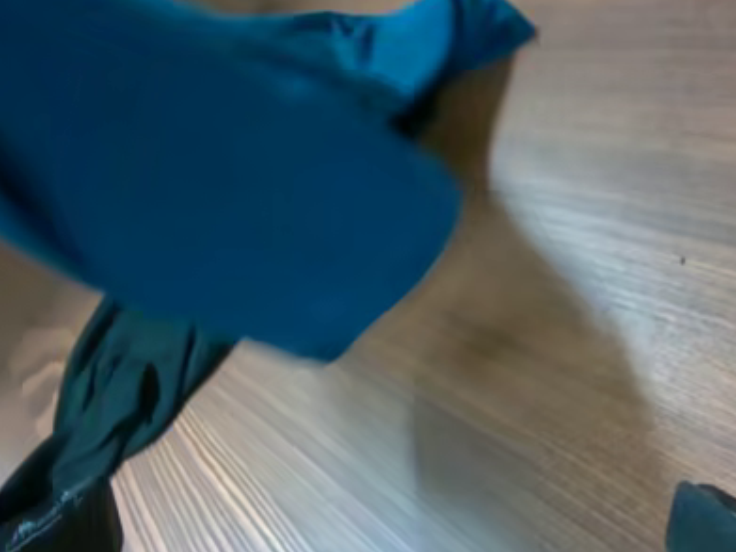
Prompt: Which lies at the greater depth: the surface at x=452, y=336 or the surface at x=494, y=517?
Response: The surface at x=452, y=336 is the more distant one.

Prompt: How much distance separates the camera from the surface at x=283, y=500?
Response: That's 42.3 cm.

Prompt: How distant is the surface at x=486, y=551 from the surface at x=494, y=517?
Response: Around 1.8 cm, point to point.

